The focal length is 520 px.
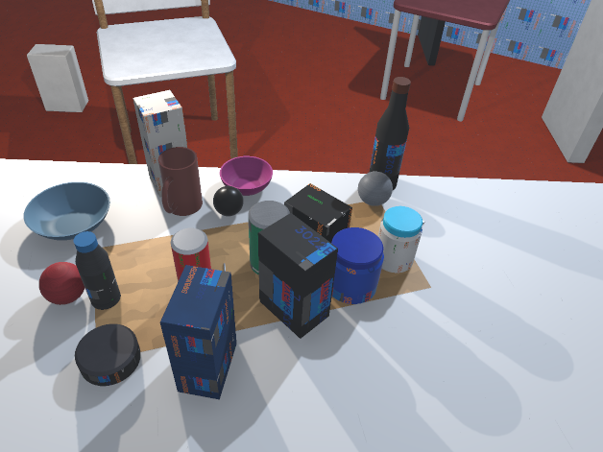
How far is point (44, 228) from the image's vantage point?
0.920 m

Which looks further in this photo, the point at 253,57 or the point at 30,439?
the point at 253,57

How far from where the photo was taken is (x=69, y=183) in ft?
3.168

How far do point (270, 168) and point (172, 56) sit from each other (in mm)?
967

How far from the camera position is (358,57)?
9.294ft

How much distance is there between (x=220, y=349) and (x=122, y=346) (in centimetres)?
15.8

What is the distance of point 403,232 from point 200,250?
1.048 feet

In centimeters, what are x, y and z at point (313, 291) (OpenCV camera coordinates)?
(1.7, 9.2, 73.2)

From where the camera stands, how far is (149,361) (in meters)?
0.754

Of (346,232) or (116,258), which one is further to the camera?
(116,258)

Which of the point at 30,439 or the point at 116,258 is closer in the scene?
the point at 30,439

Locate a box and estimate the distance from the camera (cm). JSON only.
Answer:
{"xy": [296, 273], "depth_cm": 70.3}

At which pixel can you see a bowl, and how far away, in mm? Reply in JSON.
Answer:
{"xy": [247, 175], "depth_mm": 1060}

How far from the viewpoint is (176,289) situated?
2.101ft

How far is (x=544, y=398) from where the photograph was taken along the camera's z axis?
73.9 centimetres

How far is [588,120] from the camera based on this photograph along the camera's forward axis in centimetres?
207.0

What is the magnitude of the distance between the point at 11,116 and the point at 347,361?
2.144 m

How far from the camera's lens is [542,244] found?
0.962m

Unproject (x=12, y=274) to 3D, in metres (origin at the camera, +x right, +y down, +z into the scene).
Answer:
(-0.479, 0.081, 0.857)
